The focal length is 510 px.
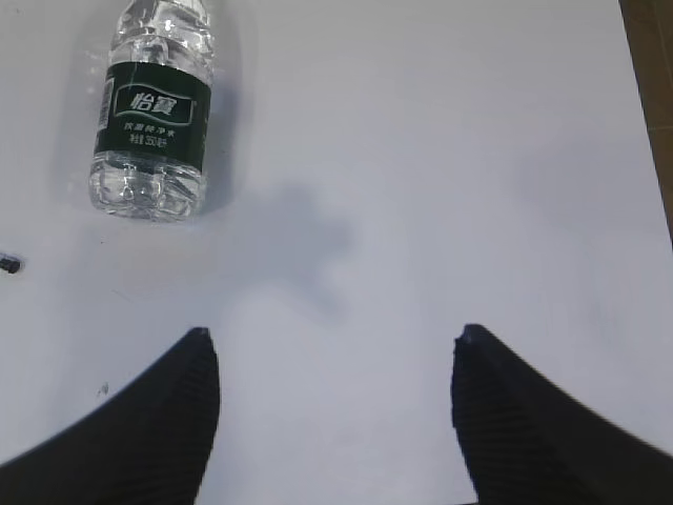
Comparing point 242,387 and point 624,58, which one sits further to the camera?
point 624,58

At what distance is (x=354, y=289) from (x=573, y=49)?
0.789 feet

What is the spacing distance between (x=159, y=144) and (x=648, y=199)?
331 mm

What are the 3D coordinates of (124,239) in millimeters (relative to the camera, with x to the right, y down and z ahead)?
(-139, 4, 336)

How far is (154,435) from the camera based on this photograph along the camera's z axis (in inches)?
3.19

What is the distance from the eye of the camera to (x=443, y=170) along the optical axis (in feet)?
1.19

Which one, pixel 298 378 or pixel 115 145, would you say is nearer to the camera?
pixel 115 145

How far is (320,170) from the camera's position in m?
0.35

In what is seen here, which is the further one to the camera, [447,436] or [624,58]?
[624,58]

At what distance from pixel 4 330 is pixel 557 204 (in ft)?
1.22

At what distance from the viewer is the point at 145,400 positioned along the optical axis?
0.09 metres

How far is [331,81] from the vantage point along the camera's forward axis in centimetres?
36.6

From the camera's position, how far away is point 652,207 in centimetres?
36.9

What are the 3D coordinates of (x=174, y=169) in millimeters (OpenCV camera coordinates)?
(-95, -36, 298)

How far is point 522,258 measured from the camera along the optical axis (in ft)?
1.17

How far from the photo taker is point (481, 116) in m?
0.37

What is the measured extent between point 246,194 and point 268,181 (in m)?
0.02
